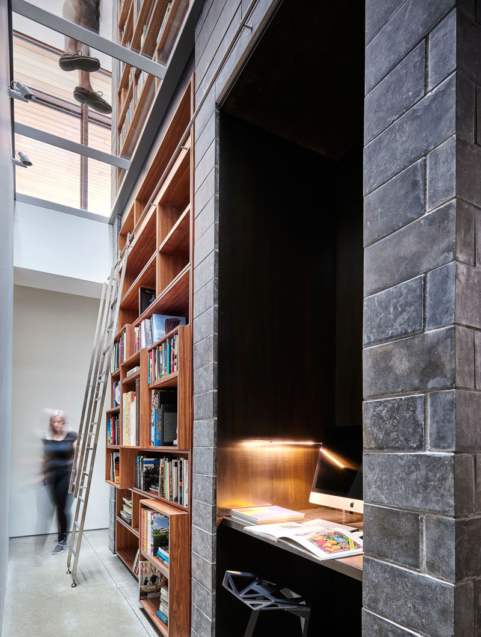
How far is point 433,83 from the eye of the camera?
36.8 inches

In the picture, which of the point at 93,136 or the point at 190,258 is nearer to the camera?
the point at 190,258

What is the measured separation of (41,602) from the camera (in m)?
2.97

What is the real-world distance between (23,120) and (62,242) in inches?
45.9

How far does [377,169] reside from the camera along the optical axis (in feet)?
3.51

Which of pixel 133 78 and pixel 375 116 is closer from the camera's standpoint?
pixel 375 116

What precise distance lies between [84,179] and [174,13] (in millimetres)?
2160

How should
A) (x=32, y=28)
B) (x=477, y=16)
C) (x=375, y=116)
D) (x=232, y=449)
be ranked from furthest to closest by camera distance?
(x=32, y=28) → (x=232, y=449) → (x=375, y=116) → (x=477, y=16)

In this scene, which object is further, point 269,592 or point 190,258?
point 190,258

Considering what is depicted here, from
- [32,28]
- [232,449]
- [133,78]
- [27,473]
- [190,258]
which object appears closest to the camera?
[232,449]

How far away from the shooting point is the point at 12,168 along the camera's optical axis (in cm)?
361

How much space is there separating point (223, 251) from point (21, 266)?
289cm

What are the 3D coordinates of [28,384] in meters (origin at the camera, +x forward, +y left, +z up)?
(5.09, 2.28, -0.71)

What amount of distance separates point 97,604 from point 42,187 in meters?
3.37

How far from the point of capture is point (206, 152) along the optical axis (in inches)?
85.2

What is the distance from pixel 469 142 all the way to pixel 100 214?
4257 mm

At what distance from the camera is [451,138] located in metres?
0.88

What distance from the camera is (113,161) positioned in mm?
3859

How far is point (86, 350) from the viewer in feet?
17.8

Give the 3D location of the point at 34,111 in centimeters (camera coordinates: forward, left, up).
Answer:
(356, 155, 156)

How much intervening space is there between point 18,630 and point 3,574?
0.42 metres

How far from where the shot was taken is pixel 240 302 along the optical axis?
203 centimetres

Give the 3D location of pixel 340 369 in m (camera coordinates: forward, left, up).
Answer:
(2.17, -0.46, -0.23)
